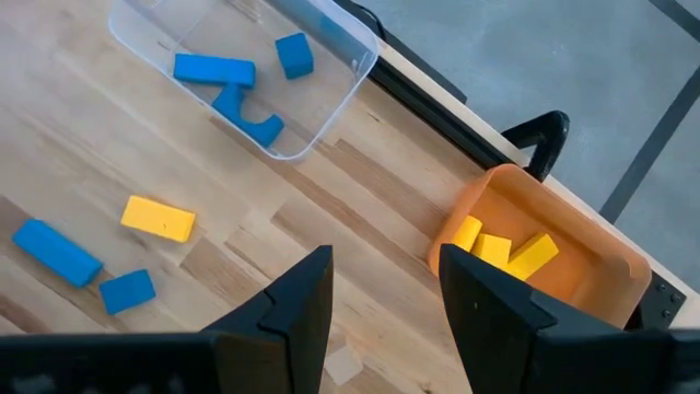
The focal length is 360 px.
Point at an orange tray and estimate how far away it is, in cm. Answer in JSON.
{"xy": [596, 275], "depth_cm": 39.4}
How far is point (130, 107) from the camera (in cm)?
35.9
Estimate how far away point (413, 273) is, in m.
0.382
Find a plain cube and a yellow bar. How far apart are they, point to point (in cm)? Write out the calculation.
Plain cube: at (295, 54), depth: about 34.6 cm
Yellow bar: at (159, 219), depth: about 34.2 cm
Gap across the image: about 20.8 cm
Depth gap = 34.6 - 34.2 = 0.4 cm
Total distance = sqrt(gap across the image^2 + depth gap^2) = sqrt(20.8^2 + 0.4^2) = 20.8 cm
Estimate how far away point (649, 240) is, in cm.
138.0
